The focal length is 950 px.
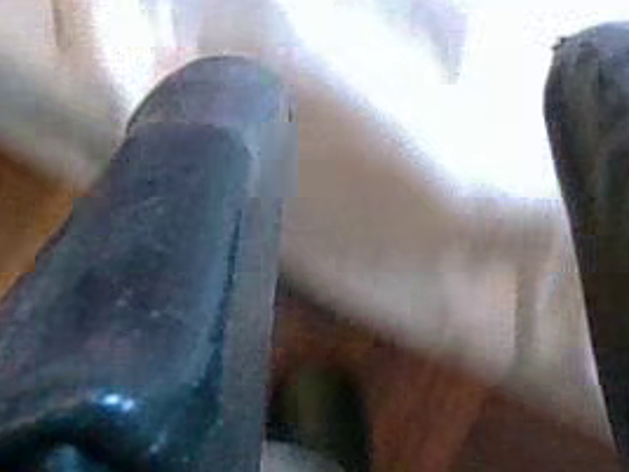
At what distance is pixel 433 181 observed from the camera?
0.266 metres

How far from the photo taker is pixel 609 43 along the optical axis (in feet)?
0.286

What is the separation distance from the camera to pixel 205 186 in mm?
69

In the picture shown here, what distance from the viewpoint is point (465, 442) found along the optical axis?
691 mm

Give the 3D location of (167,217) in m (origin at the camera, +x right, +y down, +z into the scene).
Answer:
(-0.010, -0.001, 0.066)

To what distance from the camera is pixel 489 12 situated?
24.6 cm

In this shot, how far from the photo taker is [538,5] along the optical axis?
0.244m

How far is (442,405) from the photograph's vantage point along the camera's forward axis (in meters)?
0.691

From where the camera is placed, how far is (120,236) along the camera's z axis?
65 millimetres

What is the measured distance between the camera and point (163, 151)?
2.84 inches
